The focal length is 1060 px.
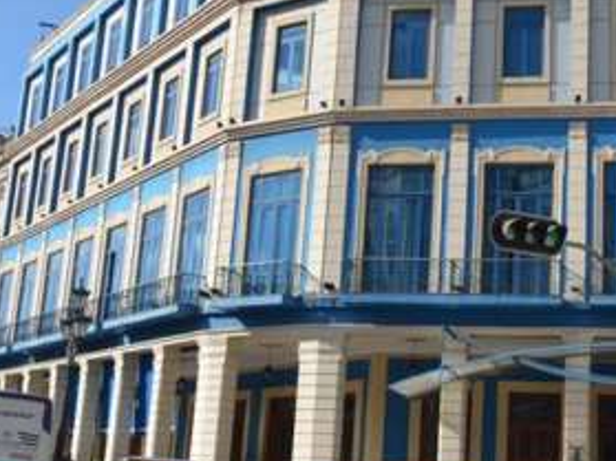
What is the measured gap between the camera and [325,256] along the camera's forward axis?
29.4 meters

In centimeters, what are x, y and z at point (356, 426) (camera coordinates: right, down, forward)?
(143, 567, 3081)

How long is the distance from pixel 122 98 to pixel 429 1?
1531 centimetres

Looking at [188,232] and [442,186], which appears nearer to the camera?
[442,186]

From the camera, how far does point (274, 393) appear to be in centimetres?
3392

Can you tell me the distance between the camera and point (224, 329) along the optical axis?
31.3 meters

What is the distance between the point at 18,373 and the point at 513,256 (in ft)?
86.3

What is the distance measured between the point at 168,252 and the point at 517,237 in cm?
2061

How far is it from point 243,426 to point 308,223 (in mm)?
8623

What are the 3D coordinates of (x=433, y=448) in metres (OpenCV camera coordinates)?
(3.56, 6.18, 29.86)

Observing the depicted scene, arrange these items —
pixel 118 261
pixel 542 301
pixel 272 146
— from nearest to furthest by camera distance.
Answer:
pixel 542 301 < pixel 272 146 < pixel 118 261

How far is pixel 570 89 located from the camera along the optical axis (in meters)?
28.4

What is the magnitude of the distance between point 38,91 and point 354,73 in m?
24.2

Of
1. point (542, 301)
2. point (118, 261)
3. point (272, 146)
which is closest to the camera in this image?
point (542, 301)

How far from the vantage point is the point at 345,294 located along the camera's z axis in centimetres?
2884

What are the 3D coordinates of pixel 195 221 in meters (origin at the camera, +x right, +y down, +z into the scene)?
(-3.47, -0.28, 34.42)

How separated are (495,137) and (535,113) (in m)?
1.29

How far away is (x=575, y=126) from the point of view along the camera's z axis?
27998 millimetres

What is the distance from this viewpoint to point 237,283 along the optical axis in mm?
31288

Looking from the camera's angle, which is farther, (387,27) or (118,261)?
(118,261)

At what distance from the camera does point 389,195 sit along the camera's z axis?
29604 millimetres

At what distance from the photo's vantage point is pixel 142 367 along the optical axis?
38182mm
